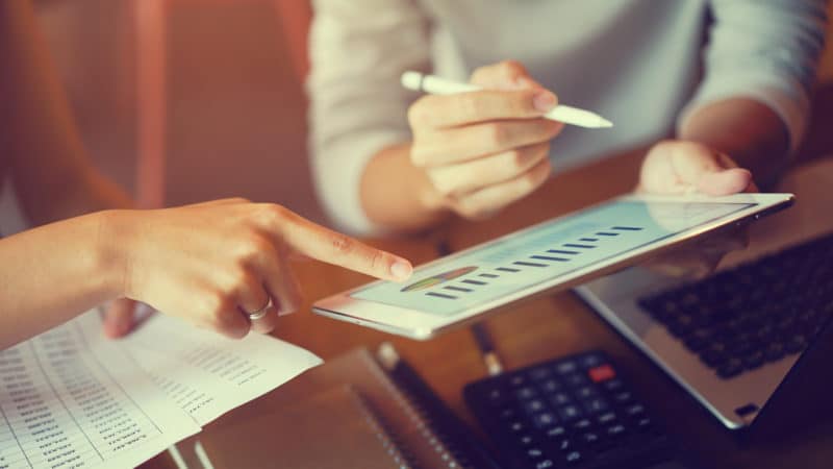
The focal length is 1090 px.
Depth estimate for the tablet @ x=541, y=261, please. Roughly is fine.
Approximately 0.61 metres
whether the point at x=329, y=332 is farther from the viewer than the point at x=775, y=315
Yes
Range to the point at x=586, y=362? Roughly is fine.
Approximately 0.70 metres
